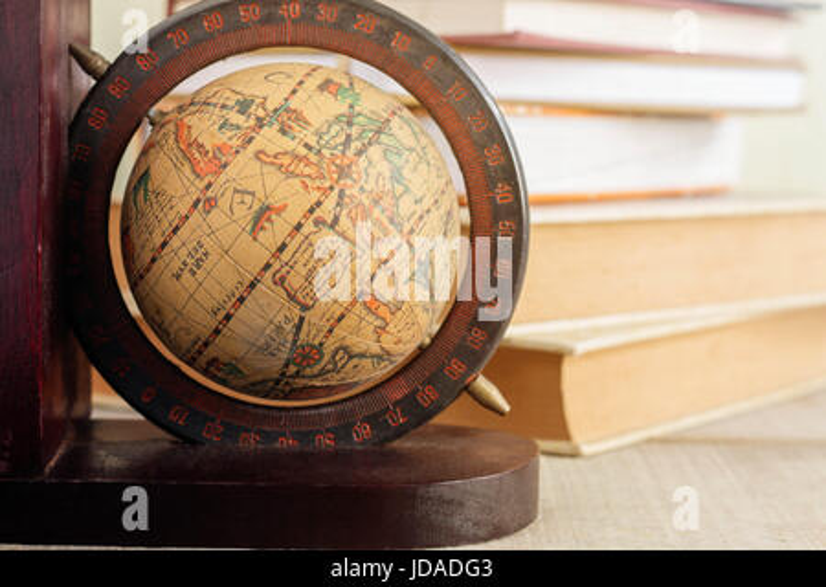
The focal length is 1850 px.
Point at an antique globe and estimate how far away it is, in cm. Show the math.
Position in the image: (290, 233)
Opposite edges: (232, 76), (349, 391)
Apparent size = sqrt((349 - 232)^2 + (391 - 76)^2) = 336 px
Physical size: about 9.8 cm
Distance from the camera = focal length * physical size / apparent size = 1850 * 9.8 / 336 = 54.0 cm
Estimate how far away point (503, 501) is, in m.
0.556
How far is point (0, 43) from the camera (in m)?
0.533
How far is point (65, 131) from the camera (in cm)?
56.7
